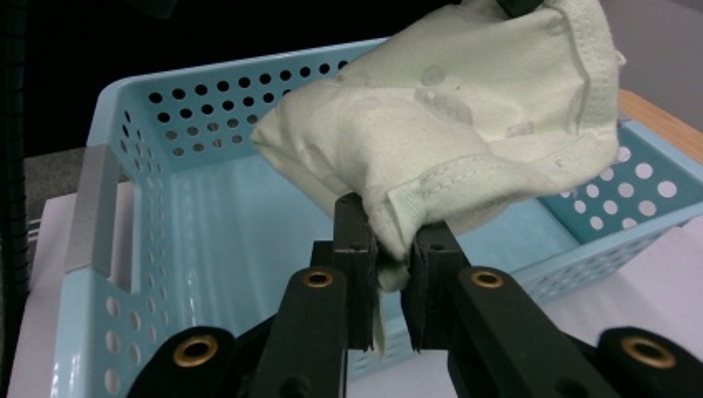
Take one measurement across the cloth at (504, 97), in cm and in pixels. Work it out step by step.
Real span ≈ 11.0 cm
Edges: (300, 188), (615, 49)
Span in the image = √((615 - 300)² + (188 - 49)²) = 344 px
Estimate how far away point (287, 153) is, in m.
0.132
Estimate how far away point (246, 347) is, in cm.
6.3
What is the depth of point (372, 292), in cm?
8.0
